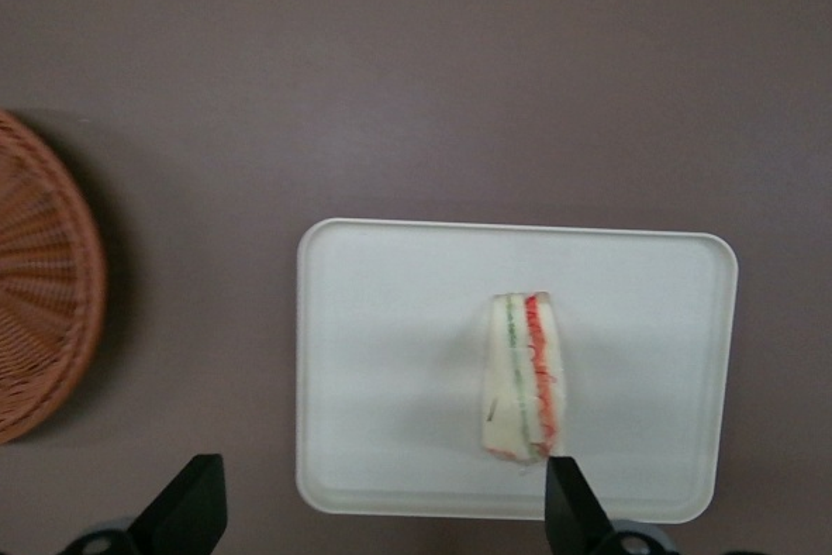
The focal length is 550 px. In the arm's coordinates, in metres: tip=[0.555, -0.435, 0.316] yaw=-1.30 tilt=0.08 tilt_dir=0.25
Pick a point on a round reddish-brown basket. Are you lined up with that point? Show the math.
Round reddish-brown basket: pixel (40, 258)
Spot straight below the gripper: (414, 315)
Gap right in the picture ≈ -0.314 m
Gap up in the picture ≈ 0.054 m
Picture right, in the arm's axes = (cos(yaw), sin(yaw)) = (cos(-1.30), sin(-1.30)) = (0.267, -0.964)
Picture up, in the arm's axes = (-sin(yaw), cos(yaw)) = (0.964, 0.267)
Move = gap right × picture right + gap up × picture up = -0.314 × (0.267, -0.964) + 0.054 × (0.964, 0.267) = (-0.032, 0.317) m
Goal = tip + move = (0.555, -0.435) + (-0.032, 0.317) = (0.523, -0.118) m
Length of the move = √((-0.032)² + 0.317²) = 0.319 m
Lined up (within 0.02 m)? 0.319 ≥ 0.02, so no
